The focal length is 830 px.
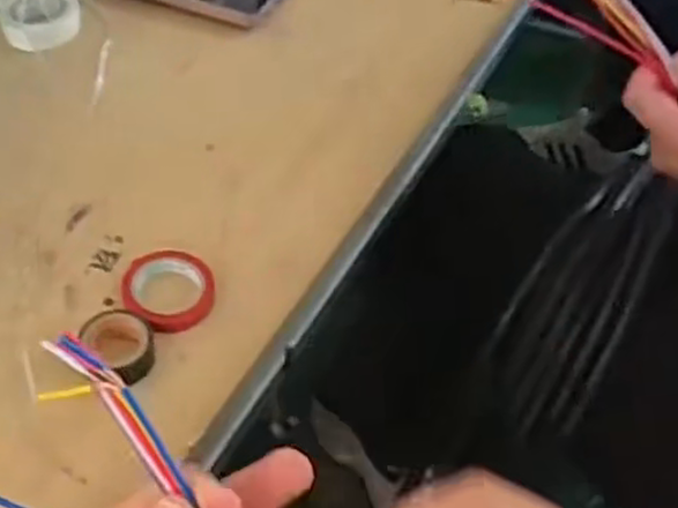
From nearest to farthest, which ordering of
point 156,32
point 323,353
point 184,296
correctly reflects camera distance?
point 184,296, point 156,32, point 323,353

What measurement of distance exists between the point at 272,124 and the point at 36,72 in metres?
0.19

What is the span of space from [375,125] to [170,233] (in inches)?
6.65

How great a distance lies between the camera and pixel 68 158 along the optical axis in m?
0.56

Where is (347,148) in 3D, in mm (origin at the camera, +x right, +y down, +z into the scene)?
(2, -71, 582)

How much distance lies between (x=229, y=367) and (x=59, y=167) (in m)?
0.20

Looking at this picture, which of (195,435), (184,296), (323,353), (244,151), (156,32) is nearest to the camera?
(195,435)

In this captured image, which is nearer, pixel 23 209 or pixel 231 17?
pixel 23 209

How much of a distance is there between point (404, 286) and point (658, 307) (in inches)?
17.38

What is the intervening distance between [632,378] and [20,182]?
57.2cm

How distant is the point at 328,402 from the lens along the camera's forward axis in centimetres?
120.1

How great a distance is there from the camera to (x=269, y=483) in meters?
0.25

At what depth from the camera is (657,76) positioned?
0.55m

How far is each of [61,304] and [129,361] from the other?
0.07 meters

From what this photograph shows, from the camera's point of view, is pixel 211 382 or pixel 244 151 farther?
pixel 244 151

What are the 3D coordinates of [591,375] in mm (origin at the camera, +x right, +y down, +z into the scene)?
(193, 98, 703)

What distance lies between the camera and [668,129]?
55.1cm

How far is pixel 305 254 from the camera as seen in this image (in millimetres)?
519

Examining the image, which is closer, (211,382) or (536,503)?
(536,503)

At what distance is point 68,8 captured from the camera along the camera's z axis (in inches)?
25.34

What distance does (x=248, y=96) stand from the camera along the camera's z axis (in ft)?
1.99

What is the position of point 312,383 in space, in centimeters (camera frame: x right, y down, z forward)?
(-4.3, 19.1, 122.2)

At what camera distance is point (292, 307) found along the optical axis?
493 mm
